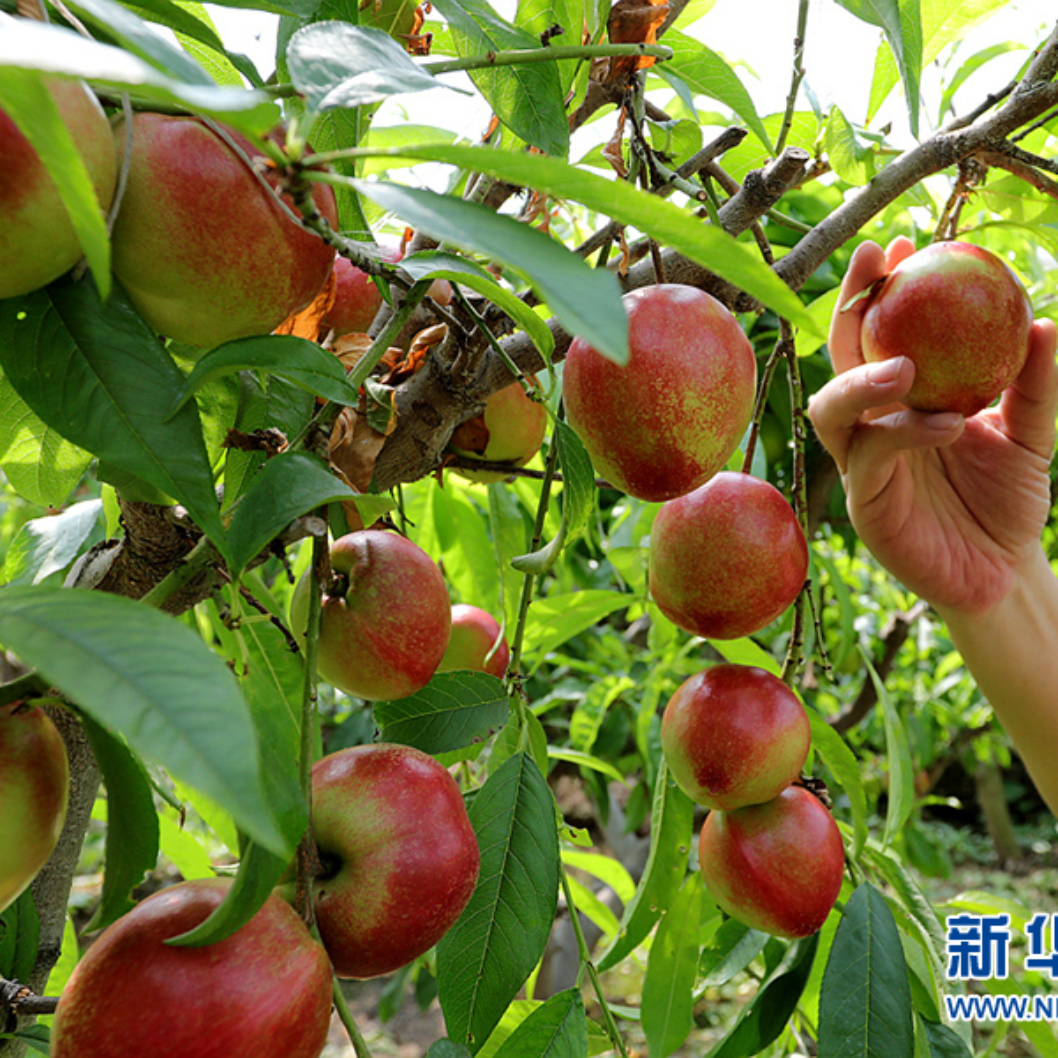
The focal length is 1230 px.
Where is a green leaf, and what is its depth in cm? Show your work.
Position in the image: (628, 212)
Edges: (381, 152), (822, 335)
Apparent size = √((822 - 381)² + (335 - 152)²) = 477 px
True size ≈ 11.7 cm
Distance = focal length · true size / apparent size = 1230 · 11.7 / 477 = 30.2 cm
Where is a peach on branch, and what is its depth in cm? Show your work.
Position in the image: (212, 235)
Edges: (133, 119), (275, 327)
Apparent size = √((275 - 133)² + (327 - 119)²) = 252 px
True size ≈ 6.9 cm
Distance = focal length · true size / apparent size = 1230 · 6.9 / 252 = 33.7 cm
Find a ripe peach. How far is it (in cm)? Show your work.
Position in the image: (663, 394)
Edges: (621, 489), (707, 295)
Apparent size = √((707 - 621)² + (489 - 295)²) = 212 px
True size ≈ 7.7 cm
Distance = focal length · true size / apparent size = 1230 · 7.7 / 212 = 44.7 cm
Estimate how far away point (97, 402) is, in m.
0.33
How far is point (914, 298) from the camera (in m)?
0.57
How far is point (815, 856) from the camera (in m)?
0.57
